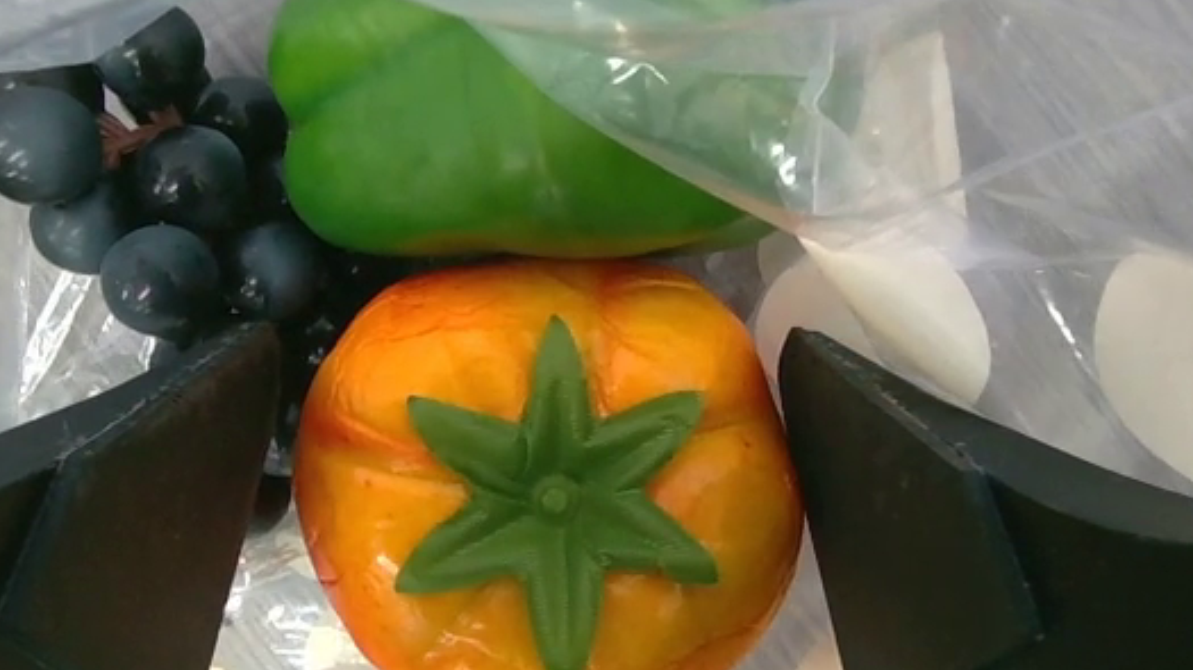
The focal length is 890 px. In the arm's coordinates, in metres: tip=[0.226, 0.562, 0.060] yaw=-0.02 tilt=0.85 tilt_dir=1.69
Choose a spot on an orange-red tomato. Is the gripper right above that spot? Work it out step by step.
Orange-red tomato: at (469, 337)
Where the gripper would land: (523, 353)
Offset right in the image ≈ -0.003 m
Offset up in the image ≈ 0.007 m
Image right, in the arm's axes = (cos(yaw), sin(yaw)) = (cos(-0.02), sin(-0.02)) = (1.000, -0.020)
Image up, in the arm's axes = (-sin(yaw), cos(yaw)) = (0.020, 1.000)
Move = offset right × image right + offset up × image up = -0.003 × (1.000, -0.020) + 0.007 × (0.020, 1.000) = (-0.003, 0.007) m
Target = tip + move = (0.226, 0.562) + (-0.003, 0.007) = (0.223, 0.569) m
Distance to move = √((-0.003)² + 0.007²) = 0.008 m
Lined up (within 0.02 m)? 0.008 < 0.02, so yes
